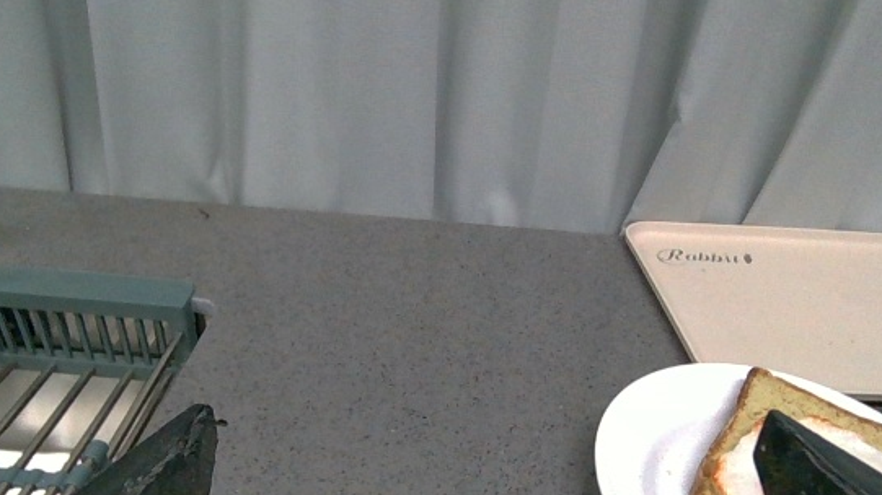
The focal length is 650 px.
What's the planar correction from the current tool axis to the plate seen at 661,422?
14.8cm right, then 20.6cm down
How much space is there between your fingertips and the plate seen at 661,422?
approx 35.7cm
